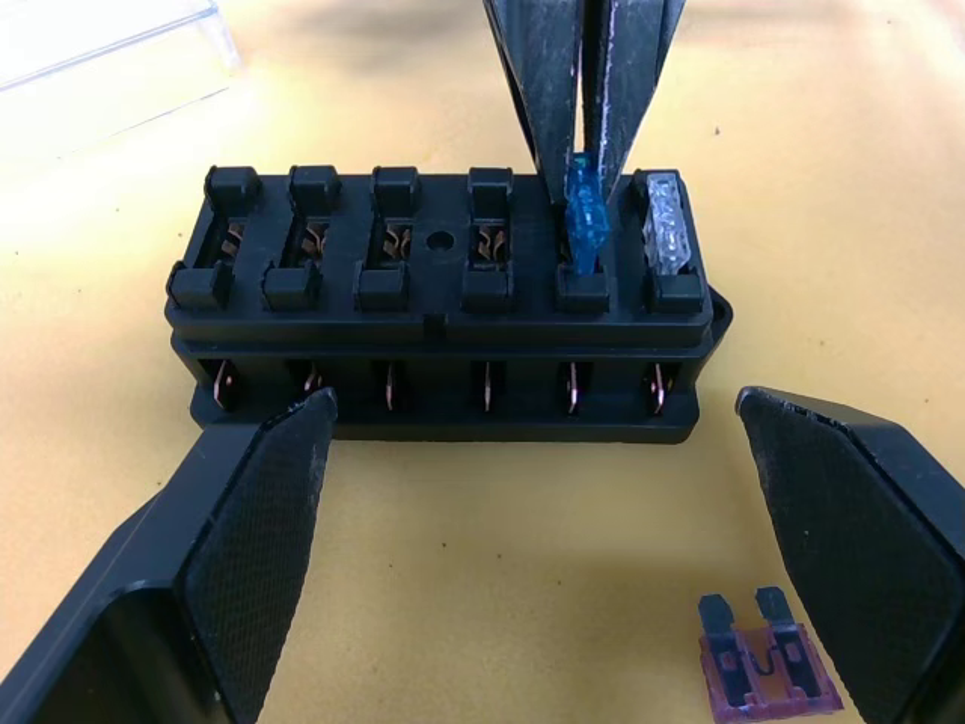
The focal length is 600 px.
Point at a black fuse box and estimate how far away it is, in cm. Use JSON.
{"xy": [439, 355], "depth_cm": 9.8}
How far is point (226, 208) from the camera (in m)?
0.107
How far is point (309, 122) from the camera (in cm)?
16.5
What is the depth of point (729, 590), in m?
0.095
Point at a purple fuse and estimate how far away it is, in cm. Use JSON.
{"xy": [768, 670], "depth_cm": 8.5}
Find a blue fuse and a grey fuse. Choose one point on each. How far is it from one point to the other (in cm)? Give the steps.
Blue fuse: pixel (584, 227), depth: about 9.1 cm
Grey fuse: pixel (664, 227), depth: about 9.4 cm
Offset in the image plane: about 1.3 cm
Depth offset = 9.4 - 9.1 = 0.3 cm
Distance = sqrt(offset in the image plane^2 + depth offset^2) = sqrt(1.3^2 + 0.3^2) = 1.3 cm
